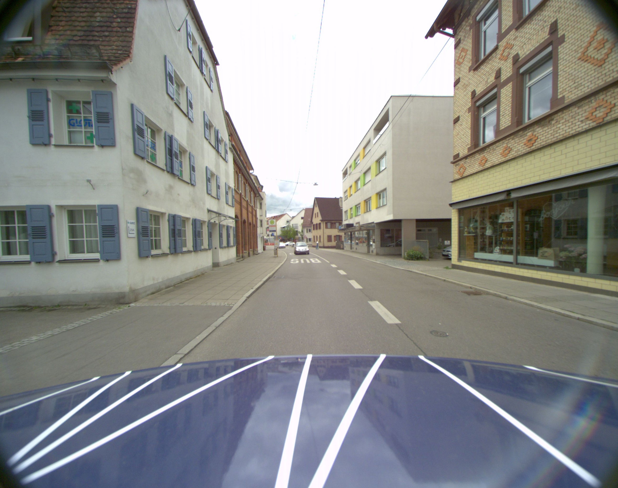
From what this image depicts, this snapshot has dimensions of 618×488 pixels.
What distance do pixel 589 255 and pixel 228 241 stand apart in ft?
47.6

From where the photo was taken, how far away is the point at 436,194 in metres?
16.8

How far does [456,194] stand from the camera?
31.7 feet

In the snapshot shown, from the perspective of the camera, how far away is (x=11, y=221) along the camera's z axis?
17.0ft

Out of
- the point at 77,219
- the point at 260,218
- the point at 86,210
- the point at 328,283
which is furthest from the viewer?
the point at 260,218

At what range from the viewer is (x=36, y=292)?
16.9 feet

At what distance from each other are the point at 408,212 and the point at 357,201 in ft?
35.7

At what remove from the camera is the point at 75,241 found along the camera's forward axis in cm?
551

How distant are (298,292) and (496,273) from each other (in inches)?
280

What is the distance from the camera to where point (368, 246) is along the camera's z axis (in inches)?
927

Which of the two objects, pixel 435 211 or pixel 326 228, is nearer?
pixel 435 211

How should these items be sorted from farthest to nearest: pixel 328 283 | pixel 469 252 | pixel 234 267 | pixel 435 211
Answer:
pixel 435 211 > pixel 234 267 > pixel 469 252 > pixel 328 283

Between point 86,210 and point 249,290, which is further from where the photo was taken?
point 249,290

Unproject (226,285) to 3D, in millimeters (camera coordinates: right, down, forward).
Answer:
(-3153, 1457, 8190)

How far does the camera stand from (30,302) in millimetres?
5133

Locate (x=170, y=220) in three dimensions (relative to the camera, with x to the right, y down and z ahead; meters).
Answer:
(-4.67, -0.85, 7.24)

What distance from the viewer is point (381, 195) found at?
2028cm

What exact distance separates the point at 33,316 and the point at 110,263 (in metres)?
2.06

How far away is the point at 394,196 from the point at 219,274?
13530mm

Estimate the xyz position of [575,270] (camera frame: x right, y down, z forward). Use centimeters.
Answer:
(701, 65, 574)

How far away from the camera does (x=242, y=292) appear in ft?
23.1

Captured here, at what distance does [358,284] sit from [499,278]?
4903mm

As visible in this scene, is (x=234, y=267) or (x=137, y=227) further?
(x=234, y=267)
